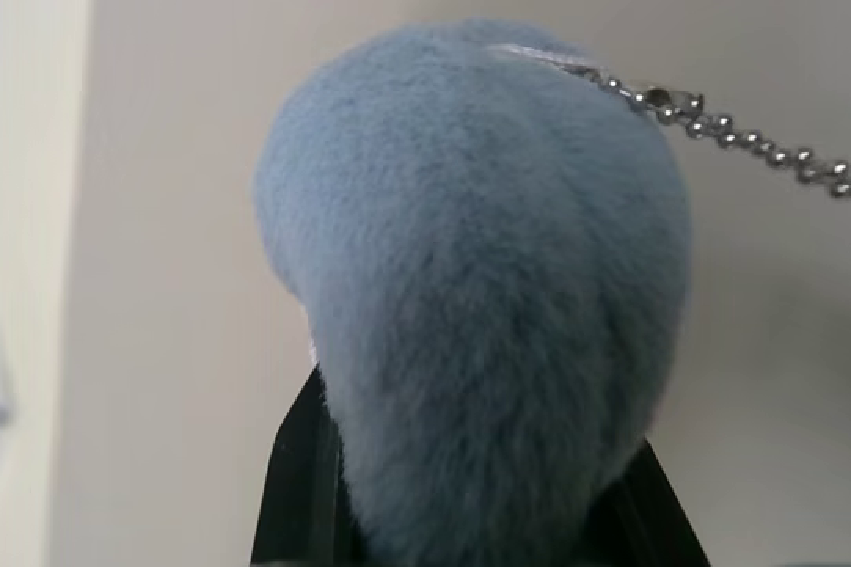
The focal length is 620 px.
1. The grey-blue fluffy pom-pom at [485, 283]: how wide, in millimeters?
Approx. 42 mm
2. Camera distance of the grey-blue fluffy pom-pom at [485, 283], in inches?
Approx. 2.2 in
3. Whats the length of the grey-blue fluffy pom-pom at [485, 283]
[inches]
Approx. 2.4 in
